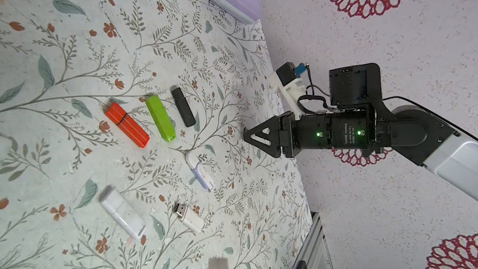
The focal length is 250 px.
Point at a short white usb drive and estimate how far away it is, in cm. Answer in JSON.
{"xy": [188, 216], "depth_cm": 31.5}
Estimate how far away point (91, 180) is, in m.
0.232
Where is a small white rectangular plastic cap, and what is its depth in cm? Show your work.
Location: (115, 205)
Edge pixels: (105, 194), (143, 234)
Apparent size = √((143 - 105)² + (234 - 194)²) = 55 px
Physical size ≈ 5.5 cm
Distance from the camera = focal length × physical size / apparent size = 250 × 5.5 / 55 = 25.0 cm
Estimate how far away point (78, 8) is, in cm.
25.3
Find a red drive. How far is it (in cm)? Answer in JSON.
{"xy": [115, 112], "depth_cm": 26.0}
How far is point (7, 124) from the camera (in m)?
0.191
